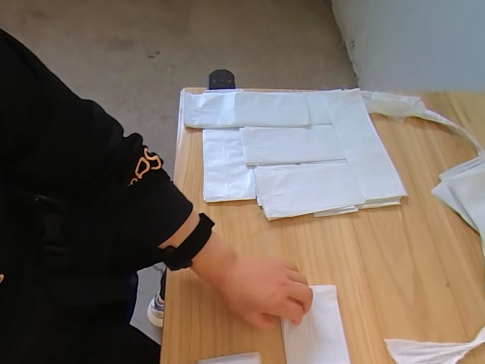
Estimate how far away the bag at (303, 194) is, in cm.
46.4
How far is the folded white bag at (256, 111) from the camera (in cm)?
54.7
